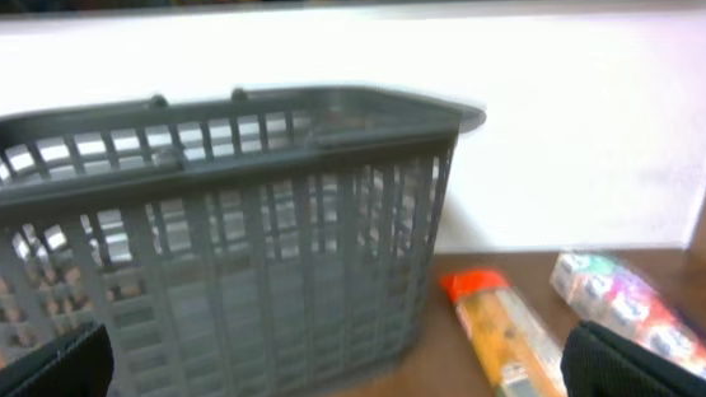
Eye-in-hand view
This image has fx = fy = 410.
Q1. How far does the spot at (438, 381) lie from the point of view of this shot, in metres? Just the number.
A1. 0.43

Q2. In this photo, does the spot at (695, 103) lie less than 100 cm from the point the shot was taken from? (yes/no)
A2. yes

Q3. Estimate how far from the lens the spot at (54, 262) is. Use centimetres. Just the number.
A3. 24

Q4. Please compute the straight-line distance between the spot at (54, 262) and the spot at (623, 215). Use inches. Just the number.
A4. 29

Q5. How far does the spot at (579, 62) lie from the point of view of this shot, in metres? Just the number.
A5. 0.58

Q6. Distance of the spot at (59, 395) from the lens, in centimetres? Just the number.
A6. 8

